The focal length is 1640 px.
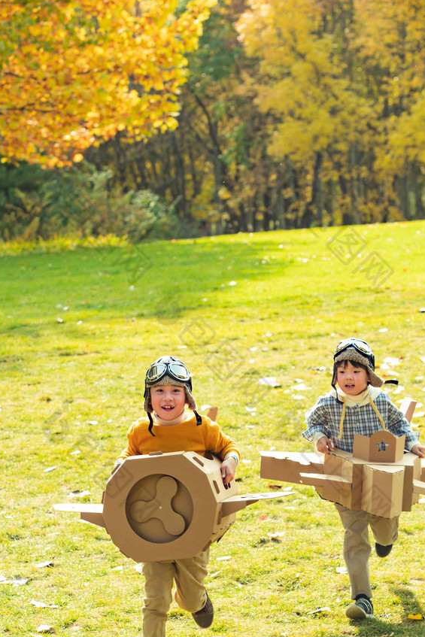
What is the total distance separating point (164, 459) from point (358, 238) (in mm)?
32580

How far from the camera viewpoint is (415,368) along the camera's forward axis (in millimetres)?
17874

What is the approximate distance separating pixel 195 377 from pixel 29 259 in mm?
22091

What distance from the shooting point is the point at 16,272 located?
3582 centimetres

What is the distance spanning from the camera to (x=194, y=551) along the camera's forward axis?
279 inches

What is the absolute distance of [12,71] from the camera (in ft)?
107

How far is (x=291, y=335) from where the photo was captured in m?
21.8

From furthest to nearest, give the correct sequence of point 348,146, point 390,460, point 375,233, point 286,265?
point 348,146, point 375,233, point 286,265, point 390,460

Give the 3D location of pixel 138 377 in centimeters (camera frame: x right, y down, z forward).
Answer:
(-85, 67, 1882)

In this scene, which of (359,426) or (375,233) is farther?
(375,233)

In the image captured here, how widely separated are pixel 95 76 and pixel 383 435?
2553cm

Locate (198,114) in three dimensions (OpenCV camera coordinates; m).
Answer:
(-0.66, -9.90, 79.88)

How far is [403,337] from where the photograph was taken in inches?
808

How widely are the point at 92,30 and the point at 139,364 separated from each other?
1949cm

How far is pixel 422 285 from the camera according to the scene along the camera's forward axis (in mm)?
26751

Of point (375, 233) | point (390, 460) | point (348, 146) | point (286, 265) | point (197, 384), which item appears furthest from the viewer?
point (348, 146)

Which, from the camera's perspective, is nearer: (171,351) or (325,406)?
(325,406)

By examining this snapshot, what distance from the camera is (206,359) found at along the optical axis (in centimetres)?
1998

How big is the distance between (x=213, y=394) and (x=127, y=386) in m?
1.33

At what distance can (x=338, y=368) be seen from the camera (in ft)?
28.3

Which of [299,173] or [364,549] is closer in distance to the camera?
[364,549]

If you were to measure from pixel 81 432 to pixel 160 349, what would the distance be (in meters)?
6.06

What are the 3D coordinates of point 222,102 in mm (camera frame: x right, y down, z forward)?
(431, -9526, 72569)
